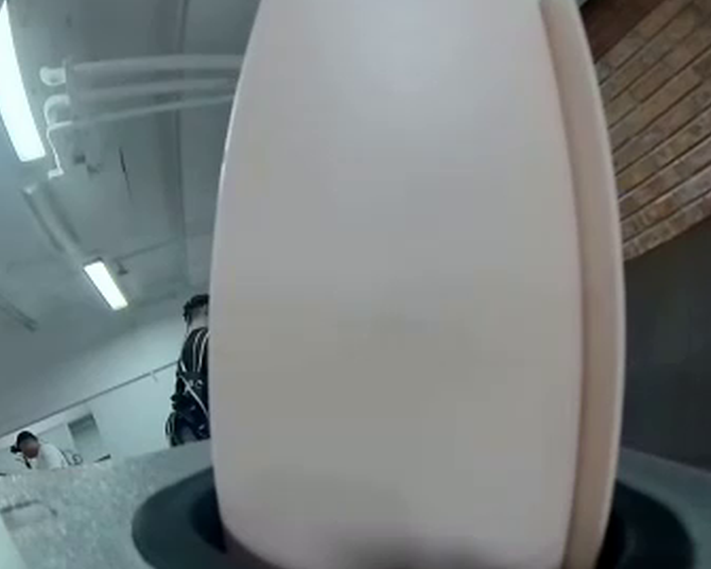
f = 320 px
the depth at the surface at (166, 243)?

About 357 centimeters

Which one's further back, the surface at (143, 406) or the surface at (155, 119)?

The surface at (143, 406)

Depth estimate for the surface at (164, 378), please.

About 417 centimeters

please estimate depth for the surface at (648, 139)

About 60 centimeters

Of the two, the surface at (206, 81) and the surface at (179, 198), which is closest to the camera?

The surface at (206, 81)

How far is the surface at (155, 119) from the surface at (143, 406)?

About 352 centimeters

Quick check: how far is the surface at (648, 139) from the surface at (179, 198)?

About 358 centimeters

